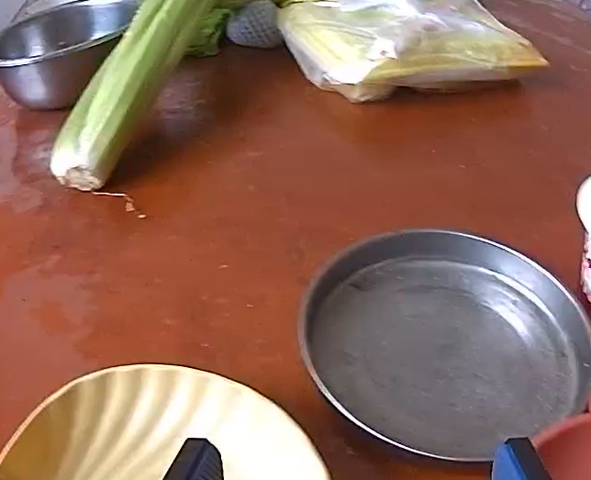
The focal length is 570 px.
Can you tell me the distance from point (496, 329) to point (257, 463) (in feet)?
0.453

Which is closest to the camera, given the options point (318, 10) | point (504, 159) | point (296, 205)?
point (296, 205)

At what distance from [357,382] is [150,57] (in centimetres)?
26.6

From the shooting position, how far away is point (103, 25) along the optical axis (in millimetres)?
509

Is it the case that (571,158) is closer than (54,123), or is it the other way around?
(571,158)

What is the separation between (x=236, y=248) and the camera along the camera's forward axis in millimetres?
316

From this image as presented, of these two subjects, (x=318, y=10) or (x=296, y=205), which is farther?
(x=318, y=10)

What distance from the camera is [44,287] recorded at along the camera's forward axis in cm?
29.8

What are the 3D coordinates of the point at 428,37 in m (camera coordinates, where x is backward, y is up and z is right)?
(-0.432, 0.168, 0.104)

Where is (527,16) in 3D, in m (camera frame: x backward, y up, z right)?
(-0.678, 0.313, 0.303)

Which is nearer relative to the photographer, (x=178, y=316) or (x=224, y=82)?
(x=178, y=316)

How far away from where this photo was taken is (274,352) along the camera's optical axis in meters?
0.259

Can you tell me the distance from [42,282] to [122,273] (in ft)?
0.164

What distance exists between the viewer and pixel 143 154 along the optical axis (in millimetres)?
398

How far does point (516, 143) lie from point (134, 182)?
0.921ft

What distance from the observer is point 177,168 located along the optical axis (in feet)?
1.256

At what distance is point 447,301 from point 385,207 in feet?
0.277

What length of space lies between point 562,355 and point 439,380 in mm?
65

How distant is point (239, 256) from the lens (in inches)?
12.26

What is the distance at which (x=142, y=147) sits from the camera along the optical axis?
407 mm

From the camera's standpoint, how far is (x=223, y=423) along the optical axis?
206 millimetres

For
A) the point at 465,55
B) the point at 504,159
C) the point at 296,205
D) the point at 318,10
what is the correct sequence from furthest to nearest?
the point at 318,10 > the point at 465,55 > the point at 504,159 > the point at 296,205

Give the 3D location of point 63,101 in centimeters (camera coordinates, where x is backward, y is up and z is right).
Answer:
(-45.3, 12.3, -20.3)
